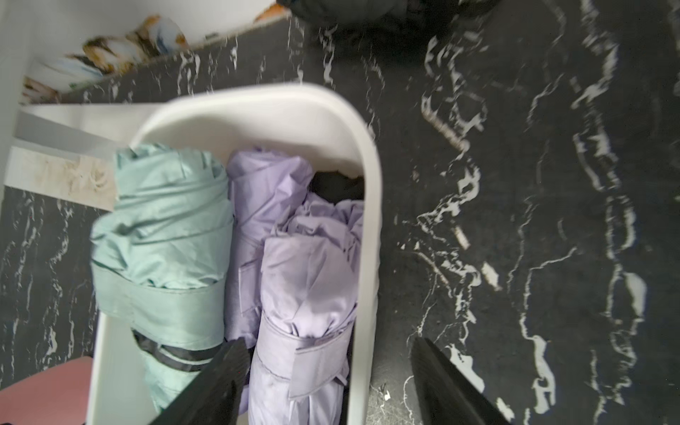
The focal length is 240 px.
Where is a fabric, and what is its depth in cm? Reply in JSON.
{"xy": [161, 242], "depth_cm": 11.6}
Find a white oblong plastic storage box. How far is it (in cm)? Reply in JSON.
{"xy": [298, 120], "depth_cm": 13.9}
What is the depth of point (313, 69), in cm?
27.2
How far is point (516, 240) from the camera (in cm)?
19.4
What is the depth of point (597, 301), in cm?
17.4
